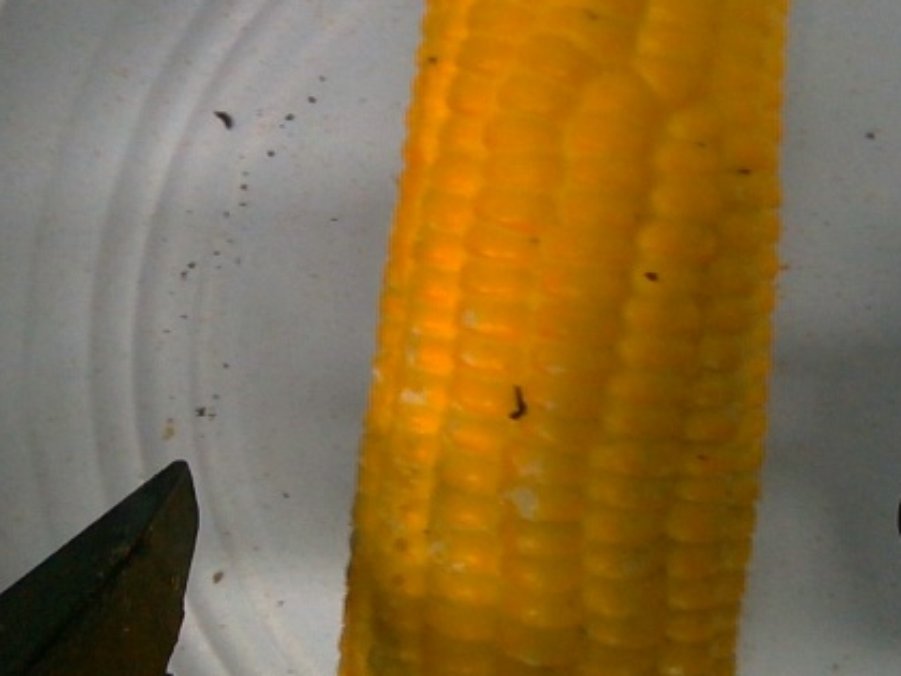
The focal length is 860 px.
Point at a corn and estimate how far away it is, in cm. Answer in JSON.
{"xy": [569, 408], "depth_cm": 8.4}
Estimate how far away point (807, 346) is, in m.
0.126
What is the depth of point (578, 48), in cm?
8.5
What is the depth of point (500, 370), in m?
0.086
